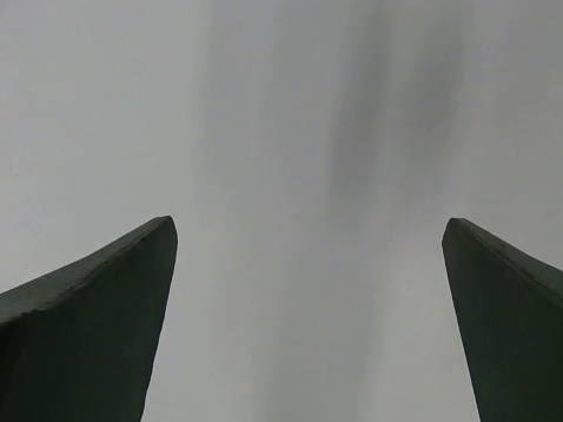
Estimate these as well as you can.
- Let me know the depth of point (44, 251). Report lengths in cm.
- Approx. 37.1 cm
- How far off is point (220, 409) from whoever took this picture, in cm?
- Approx. 31.5 cm
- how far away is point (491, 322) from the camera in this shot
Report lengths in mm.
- Approx. 108 mm
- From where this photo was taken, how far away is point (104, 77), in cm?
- Approx. 35.8 cm
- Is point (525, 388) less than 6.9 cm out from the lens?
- Nope
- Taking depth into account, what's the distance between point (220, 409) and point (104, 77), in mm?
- Approx. 266 mm
